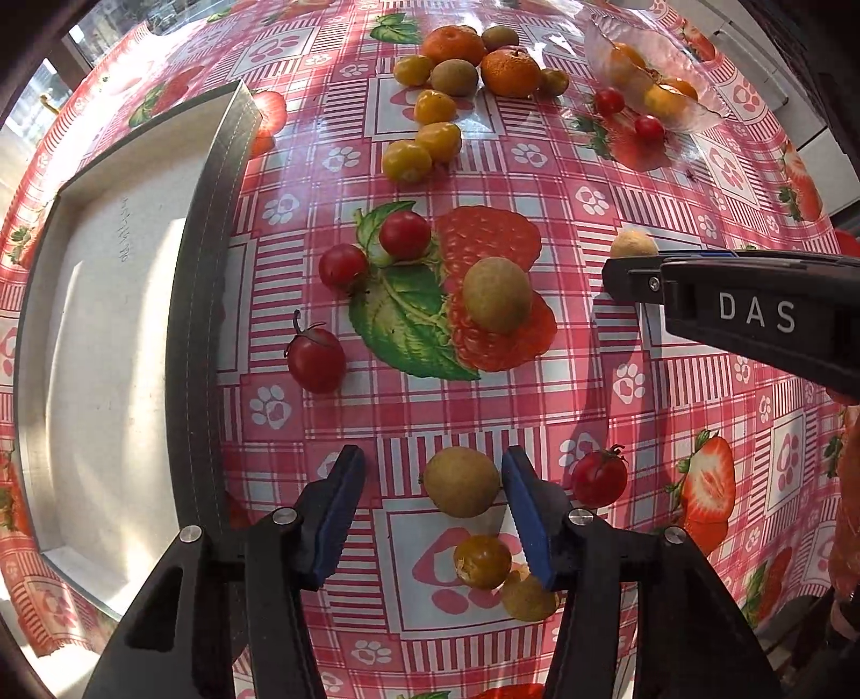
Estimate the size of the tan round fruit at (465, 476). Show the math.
True size ~ 2.5 cm
Edge pixels: (436, 506), (486, 456)
Apparent size = sqrt((486 - 436)**2 + (506 - 456)**2) = 71 px
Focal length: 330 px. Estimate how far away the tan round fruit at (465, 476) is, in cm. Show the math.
Depth = focal length * true size / apparent size = 330 * 2.5 / 71 = 11.6 cm
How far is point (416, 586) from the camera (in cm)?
12.0
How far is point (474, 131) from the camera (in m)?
0.147
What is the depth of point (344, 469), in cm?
10.0
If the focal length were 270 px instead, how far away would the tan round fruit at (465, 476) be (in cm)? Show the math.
Depth = focal length * true size / apparent size = 270 * 2.5 / 71 = 9.5 cm
